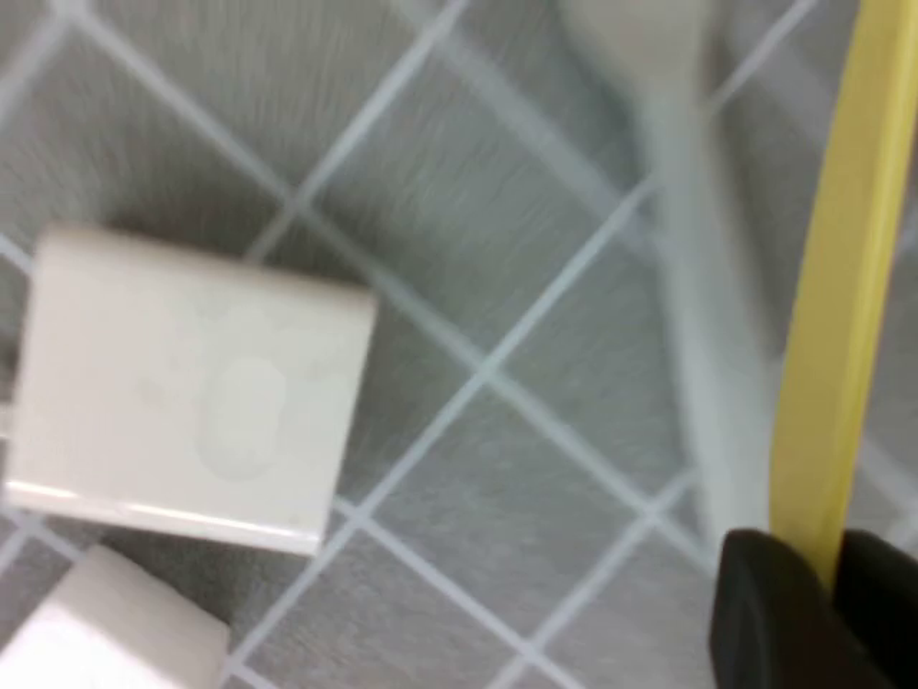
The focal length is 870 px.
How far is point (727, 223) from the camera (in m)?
0.20
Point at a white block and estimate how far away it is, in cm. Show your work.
Location: (112, 627)
Edges: (29, 617), (213, 617)
Size in pixels = 213 - 29 = 184 px
Real size ≈ 3.7 cm
Depth = focal length * real size / size in pixels = 870 * 3.7 / 184 = 17.5 cm
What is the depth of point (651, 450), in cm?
20.4
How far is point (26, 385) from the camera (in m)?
0.15
